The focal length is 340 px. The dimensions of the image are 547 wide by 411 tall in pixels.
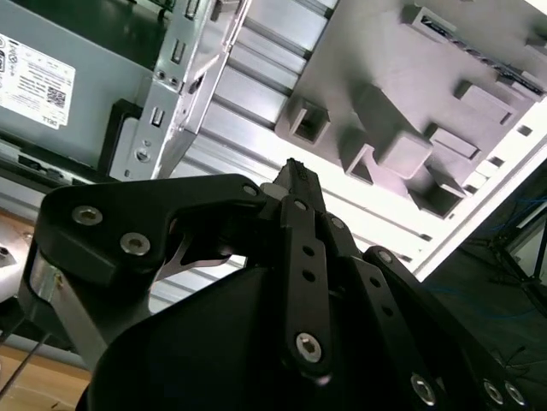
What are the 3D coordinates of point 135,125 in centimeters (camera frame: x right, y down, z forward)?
(-7.8, -4.4, 19.2)

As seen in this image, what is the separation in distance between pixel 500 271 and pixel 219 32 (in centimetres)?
137.4

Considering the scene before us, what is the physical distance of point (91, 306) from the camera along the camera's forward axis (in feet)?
0.233

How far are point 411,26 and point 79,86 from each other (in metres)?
0.264

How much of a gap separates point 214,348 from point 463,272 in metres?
1.715

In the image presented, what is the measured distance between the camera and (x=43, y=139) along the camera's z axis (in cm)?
21.2

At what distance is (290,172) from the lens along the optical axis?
0.155 m

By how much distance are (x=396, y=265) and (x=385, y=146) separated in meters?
0.119

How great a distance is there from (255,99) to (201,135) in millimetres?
72

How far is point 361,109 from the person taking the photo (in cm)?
32.5

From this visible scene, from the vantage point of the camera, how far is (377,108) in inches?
11.23

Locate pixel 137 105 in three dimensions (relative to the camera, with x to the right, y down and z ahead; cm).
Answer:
(-7.9, -5.6, 19.6)

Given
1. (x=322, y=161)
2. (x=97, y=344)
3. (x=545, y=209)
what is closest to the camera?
(x=97, y=344)

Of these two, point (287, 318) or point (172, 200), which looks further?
point (172, 200)

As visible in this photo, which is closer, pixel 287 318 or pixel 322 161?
pixel 287 318

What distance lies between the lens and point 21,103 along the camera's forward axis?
0.658 ft

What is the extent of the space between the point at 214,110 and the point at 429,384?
1.082 ft

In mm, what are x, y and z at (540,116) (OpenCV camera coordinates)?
(274, -88, 343)

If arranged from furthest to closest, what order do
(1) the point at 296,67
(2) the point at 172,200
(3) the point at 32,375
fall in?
(3) the point at 32,375, (1) the point at 296,67, (2) the point at 172,200

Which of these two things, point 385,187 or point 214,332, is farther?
point 385,187

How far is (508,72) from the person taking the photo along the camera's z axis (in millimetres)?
298

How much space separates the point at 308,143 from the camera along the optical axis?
323 mm

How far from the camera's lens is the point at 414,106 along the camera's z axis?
33.7cm
